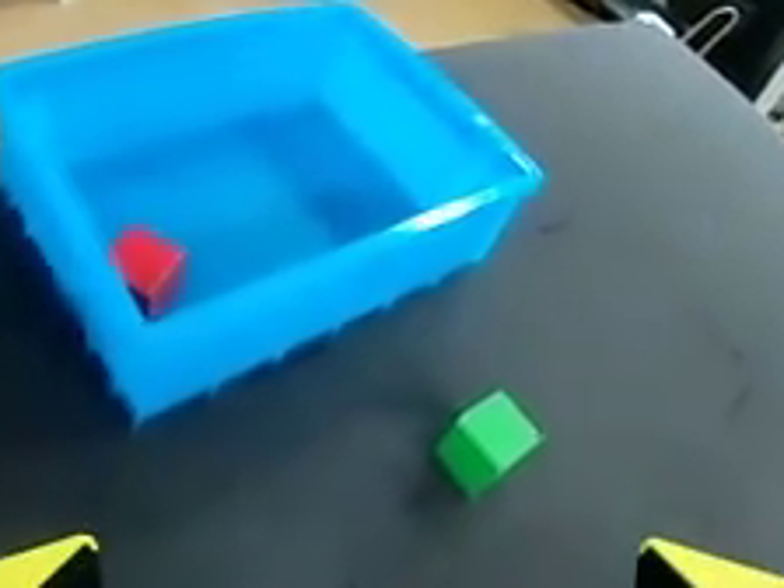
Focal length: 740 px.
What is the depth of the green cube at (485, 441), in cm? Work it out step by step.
Actual size ≈ 4.3 cm
Endpoints: (448, 475), (522, 410)
Size in the image = sqrt((522 - 448)^2 + (475 - 410)^2) = 98 px
Depth = focal length * actual size / size in the image = 740 * 4.3 / 98 = 32.5 cm
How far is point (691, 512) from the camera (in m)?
0.34
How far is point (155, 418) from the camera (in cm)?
29.6
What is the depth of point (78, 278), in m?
0.27
